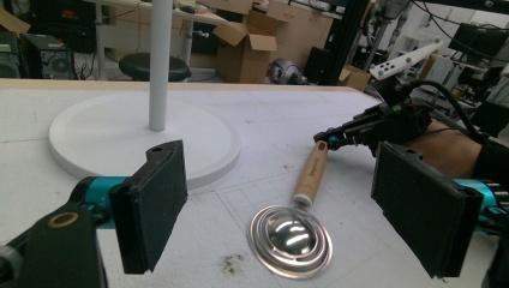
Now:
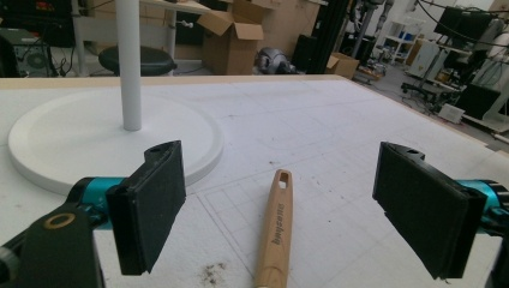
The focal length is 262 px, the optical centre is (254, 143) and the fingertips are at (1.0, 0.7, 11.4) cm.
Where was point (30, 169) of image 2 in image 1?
[69, 161]
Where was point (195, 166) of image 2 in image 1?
[215, 165]
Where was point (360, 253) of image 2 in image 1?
[370, 255]
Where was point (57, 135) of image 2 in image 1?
[90, 131]
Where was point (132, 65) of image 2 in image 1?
[162, 70]
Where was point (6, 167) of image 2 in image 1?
[47, 158]
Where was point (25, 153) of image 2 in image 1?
[63, 146]
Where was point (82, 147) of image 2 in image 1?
[112, 143]
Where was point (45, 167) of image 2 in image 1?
[81, 159]
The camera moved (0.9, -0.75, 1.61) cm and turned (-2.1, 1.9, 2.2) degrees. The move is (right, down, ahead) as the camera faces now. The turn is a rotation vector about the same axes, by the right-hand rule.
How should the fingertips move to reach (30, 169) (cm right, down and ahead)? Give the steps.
Match in image 1: (69, 161)
Lens distortion: small
With the camera's turn undone = (69, 161) rotated by (2.1, -1.9, -2.2) degrees = (57, 159)
Disparity in x = 57 − 30 = 27 px
Pixels from centre = 57 − 254 = -197 px
Depth = (focal length × move right − pixels from centre × move ahead) ÷ disparity = (262 × 0.9 − (-197) × 1.61) ÷ 27 = (235.8 − (-317.17)) ÷ 27 = 552.97 ÷ 27 = 20.5 cm
Right of the camera ≈ -17.8 cm
Down from the camera ≈ 2.1 cm
Offset = (right, down, depth) − fingertips = (-17.8, 2.1, 20.5) − (1.0, 0.7, 11.4) = (-18.8, 1.4, 9.1) cm
Would closing now pinch that exact spot? no
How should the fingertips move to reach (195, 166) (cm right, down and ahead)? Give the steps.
Match in image 1: (215, 165)
Lens distortion: small
With the camera's turn undone = (215, 165) rotated by (2.1, -1.9, -2.2) degrees = (207, 157)
Disparity in x = 207 − 195 = 12 px
Pixels from centre = 207 − 254 = -47 px
Depth = (focal length × move right − pixels from centre × move ahead) ÷ disparity = (262 × 0.9 − (-47) × 1.61) ÷ 12 = (235.8 − (-75.67)) ÷ 12 = 311.47 ÷ 12 = 26.0 cm
Right of the camera = (x − centre x) × depth ÷ focal length = (195 − 254) × 26.0 ÷ 262 = -5.9 cm
Down from the camera = (y − centre y) × depth ÷ focal length = (166 − 143) × 26.0 ÷ 262 = 2.3 cm
Offset = (right, down, depth) − fingertips = (-5.9, 2.3, 26.0) − (1.0, 0.7, 11.4) = (-6.9, 1.6, 14.6) cm
Would closing now pinch that exact spot? no
